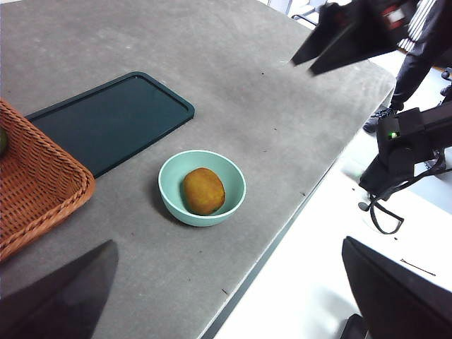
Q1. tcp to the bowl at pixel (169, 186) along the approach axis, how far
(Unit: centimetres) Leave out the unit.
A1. 32.1

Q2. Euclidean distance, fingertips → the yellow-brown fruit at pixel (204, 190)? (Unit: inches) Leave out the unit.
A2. 12.7

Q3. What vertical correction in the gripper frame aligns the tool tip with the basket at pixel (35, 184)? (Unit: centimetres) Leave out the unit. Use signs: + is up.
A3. -9.7

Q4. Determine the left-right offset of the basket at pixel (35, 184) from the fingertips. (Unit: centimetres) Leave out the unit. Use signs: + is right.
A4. -26.0

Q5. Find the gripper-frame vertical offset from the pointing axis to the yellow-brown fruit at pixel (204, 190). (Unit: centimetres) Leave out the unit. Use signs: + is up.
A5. -11.1

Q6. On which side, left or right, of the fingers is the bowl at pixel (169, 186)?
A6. left

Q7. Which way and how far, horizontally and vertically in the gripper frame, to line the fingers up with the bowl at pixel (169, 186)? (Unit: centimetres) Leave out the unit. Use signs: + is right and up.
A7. [-9.0, -11.3]

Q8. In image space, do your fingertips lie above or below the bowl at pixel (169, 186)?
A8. below

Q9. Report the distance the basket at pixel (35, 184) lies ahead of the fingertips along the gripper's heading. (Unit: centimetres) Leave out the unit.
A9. 28.8

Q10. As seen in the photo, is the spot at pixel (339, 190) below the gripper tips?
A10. no

